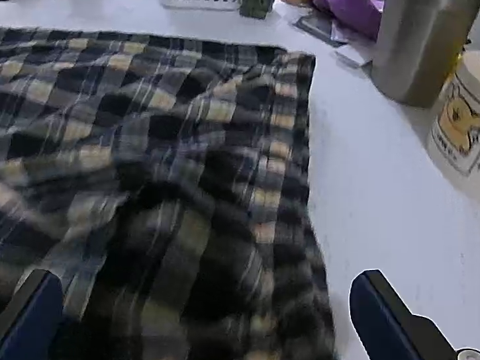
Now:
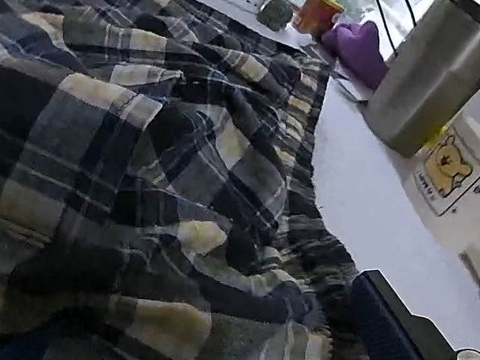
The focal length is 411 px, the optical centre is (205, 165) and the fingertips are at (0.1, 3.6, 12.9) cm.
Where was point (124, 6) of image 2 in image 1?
[88, 90]
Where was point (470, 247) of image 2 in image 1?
out of view
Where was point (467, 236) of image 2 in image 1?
out of view
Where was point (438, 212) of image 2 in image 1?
[464, 171]
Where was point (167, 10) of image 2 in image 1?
[132, 72]
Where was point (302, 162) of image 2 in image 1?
[290, 194]
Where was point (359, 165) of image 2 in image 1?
[369, 147]
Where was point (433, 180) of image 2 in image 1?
[451, 139]
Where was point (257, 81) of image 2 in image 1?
[229, 121]
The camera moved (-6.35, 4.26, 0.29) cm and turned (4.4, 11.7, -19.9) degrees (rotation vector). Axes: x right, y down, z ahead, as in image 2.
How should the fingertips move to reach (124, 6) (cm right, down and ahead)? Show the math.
Match in image 1: (88, 90)
Lens distortion: significant, but it mostly cancels in the depth
Corrected for the turn = (88, 90) rotated by (-4.4, -11.7, 19.9) degrees = (25, 65)
Parallax in x = 25 − 124 = -99 px
Pixels from centre = 25 − 205 = -180 px
Depth = (focal length × move right − pixels from centre × move ahead) ÷ parallax = (411 × (-6.35) − (-180) × 0.29) ÷ (-99) = (-2609.85 − (-52.2)) ÷ (-99) = -2557.65 ÷ (-99) = 25.8 cm
Right of the camera ≈ -5.5 cm
Down from the camera ≈ -10.8 cm
From the fingertips = (right, down, depth) − fingertips = (-5.5, -10.8, 25.8) − (0.1, 3.6, 12.9) = (-5.6, -14.4, 12.9) cm
Between the fingers? no
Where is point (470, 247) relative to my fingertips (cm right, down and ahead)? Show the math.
Match in image 1: out of view, so can't triangulate
Depth ≈ 27.7 cm
Right of the camera ≈ 21.4 cm
Down from the camera ≈ 6.6 cm
From the fingertips = (right, down, depth) − fingertips = (21.4, 6.6, 27.7) − (0.1, 3.6, 12.9) = (21.3, 3.0, 14.8) cm
Between the fingers? no
